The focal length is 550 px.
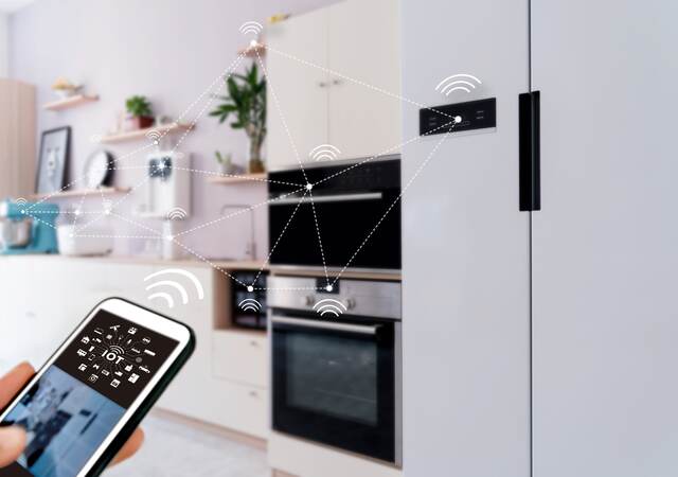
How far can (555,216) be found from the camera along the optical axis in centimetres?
136

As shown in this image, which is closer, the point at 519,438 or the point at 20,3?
the point at 519,438

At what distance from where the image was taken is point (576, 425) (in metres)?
1.33

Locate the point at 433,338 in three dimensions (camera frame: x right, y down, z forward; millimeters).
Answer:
(269, 284, 1558)

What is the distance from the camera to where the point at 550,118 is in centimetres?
137

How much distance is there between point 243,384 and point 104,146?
237 cm

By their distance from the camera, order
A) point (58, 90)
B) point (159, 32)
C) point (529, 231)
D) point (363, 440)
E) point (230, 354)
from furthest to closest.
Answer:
point (58, 90) > point (159, 32) > point (230, 354) > point (363, 440) > point (529, 231)

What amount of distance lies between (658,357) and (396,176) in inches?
35.9

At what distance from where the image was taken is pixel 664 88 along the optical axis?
123 cm

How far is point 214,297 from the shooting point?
259 centimetres

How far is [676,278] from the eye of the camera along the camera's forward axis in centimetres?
122

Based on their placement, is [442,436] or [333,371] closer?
[442,436]

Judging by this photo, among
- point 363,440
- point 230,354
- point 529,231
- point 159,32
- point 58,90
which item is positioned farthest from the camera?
point 58,90

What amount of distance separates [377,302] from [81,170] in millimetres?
3263

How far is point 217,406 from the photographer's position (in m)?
2.60

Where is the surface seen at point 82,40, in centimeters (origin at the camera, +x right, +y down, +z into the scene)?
(-196, -151, 419)

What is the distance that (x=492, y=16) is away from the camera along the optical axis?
57.1 inches

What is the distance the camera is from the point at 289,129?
84.1 inches

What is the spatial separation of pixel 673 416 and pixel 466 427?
497 millimetres

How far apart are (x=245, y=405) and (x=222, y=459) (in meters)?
0.24

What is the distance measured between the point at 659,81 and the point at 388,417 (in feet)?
4.01

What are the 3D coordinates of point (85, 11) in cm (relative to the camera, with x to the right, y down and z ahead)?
(-193, -173, 418)
